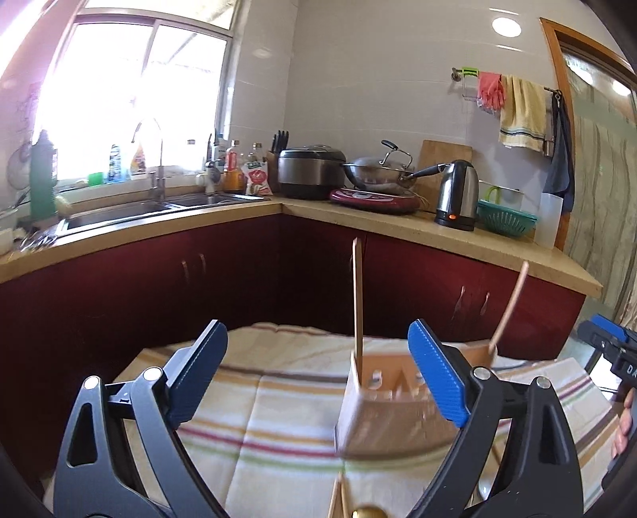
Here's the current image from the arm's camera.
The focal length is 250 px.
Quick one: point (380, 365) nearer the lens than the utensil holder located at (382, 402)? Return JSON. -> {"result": false}
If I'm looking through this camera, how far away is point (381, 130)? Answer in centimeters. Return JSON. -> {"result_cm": 115.8}
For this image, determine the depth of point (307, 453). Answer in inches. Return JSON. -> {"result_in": 9.2}
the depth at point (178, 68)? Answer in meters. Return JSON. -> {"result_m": 0.894}
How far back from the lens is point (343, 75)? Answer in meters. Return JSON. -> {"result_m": 1.181}
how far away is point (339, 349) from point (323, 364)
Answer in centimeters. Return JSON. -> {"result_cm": 5.8}
